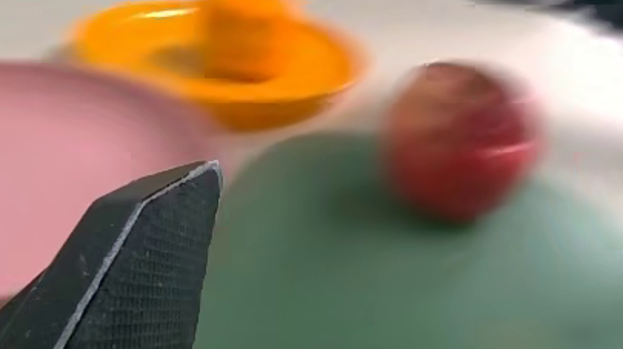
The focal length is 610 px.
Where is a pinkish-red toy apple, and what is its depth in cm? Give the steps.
Location: (463, 131)
Endpoints: (399, 97), (518, 182)
Size in the image = √((518 − 399)² + (182 − 97)²) = 146 px
Actual size ≈ 6.9 cm
Distance = focal length × actual size ÷ size in the image = 610 × 6.9 ÷ 146 = 28.8 cm
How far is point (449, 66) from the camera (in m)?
0.30
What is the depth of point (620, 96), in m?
0.54
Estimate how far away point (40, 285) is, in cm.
6.3
